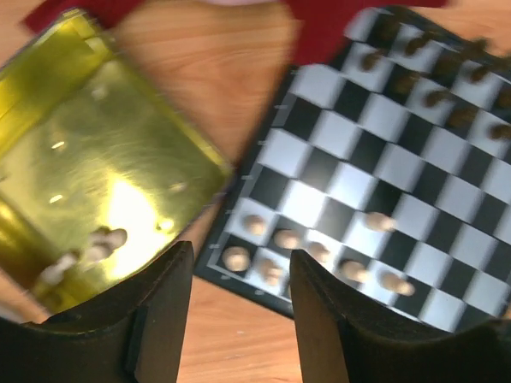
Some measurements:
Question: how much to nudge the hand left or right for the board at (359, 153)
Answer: In the left-right direction, the board at (359, 153) is displaced from the claw by 0.098 m right.

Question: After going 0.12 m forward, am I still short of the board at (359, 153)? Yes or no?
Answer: yes

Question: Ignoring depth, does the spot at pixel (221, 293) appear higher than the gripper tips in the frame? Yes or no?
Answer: No.

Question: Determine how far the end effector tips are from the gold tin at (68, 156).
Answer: Distance from the fingertips to the gold tin at (68, 156): 0.222 m.

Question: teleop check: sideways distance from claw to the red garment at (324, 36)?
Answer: The sideways correction needed to align the end effector with the red garment at (324, 36) is 0.044 m right.

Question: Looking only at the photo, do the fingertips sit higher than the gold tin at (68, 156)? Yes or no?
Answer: No.

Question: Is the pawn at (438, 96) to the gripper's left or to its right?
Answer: With the gripper as reference, the pawn at (438, 96) sits to the right.

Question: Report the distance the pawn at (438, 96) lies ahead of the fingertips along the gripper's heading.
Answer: Counting only the direction the gripper points, the pawn at (438, 96) is ahead of the jaw tips by 0.195 m.

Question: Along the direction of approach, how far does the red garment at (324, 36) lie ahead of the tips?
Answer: The approach depth from the fingertips to the red garment at (324, 36) is about 0.123 m.

